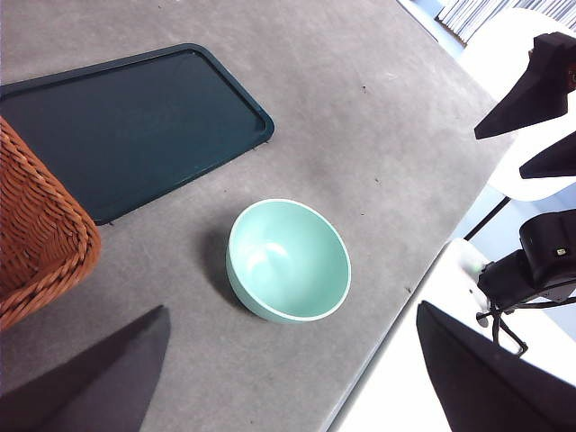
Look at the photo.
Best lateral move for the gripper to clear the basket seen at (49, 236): right.
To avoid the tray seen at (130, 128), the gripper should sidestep right.
